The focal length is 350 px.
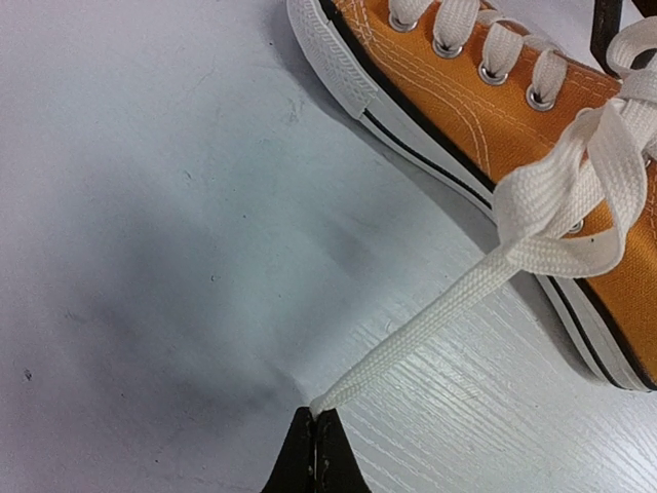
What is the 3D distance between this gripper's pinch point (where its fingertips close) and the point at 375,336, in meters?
0.034

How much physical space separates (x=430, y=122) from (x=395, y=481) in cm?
12.5

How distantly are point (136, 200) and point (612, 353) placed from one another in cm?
19.1

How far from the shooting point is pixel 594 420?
11.0 cm

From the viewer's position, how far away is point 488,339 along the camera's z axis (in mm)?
117

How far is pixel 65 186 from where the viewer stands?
0.122 metres

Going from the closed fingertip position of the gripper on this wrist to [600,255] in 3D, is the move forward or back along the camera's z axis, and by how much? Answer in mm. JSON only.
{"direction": "back", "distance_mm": 39}

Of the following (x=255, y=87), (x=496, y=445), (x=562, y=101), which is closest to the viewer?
(x=562, y=101)

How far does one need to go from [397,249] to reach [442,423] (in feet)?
0.218

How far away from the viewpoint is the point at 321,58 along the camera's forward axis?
116 mm

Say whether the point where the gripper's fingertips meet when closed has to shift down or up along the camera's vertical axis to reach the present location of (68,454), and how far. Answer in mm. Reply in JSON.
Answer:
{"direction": "down", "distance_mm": 34}

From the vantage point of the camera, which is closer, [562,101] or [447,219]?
[562,101]

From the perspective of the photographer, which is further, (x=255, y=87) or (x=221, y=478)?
(x=255, y=87)

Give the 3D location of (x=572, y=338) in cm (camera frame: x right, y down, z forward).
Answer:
(10.7, 4.2, 11.8)

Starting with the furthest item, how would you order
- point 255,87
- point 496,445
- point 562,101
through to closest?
point 255,87, point 496,445, point 562,101

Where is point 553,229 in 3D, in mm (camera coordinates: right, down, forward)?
(52, -2, 66)

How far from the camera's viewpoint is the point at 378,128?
127 mm

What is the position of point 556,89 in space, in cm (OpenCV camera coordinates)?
(7.3, -4.7, 8.4)

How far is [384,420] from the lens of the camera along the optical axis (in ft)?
0.357

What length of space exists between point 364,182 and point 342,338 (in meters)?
0.057

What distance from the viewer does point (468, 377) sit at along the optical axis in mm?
114

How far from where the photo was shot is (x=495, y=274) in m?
0.071

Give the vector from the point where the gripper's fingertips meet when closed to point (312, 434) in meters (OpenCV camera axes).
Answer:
(-0.002, -0.003, -0.016)

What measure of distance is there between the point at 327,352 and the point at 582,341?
0.102m

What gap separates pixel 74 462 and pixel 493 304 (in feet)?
0.583

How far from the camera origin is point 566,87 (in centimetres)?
8.4
